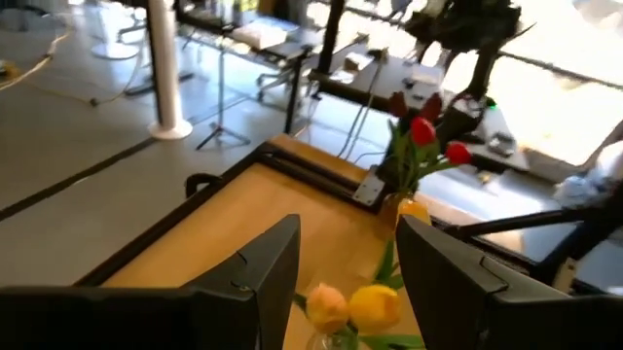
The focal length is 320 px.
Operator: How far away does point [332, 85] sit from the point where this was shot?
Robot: 1060 mm from the camera.
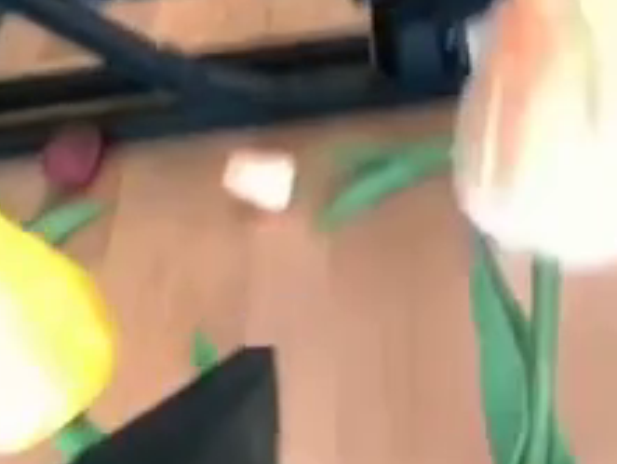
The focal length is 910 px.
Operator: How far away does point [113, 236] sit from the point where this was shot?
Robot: 588 mm from the camera.
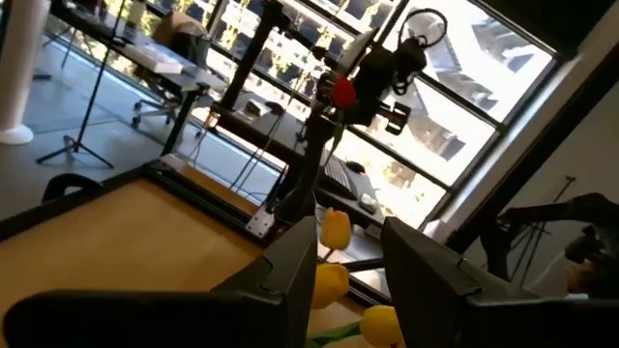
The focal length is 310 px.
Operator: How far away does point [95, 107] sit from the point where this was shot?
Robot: 2827 mm from the camera.
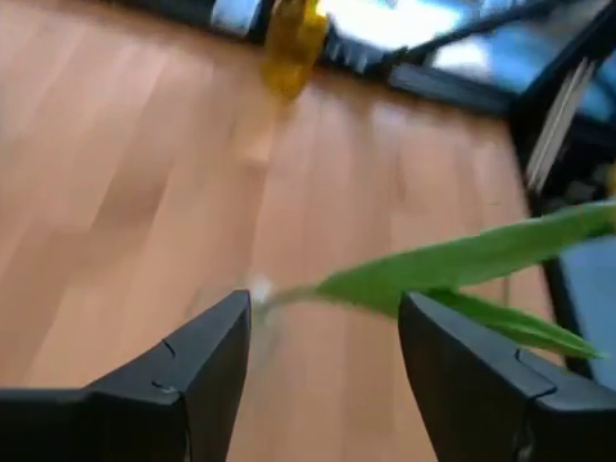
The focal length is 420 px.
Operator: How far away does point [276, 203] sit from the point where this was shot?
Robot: 412 mm from the camera.
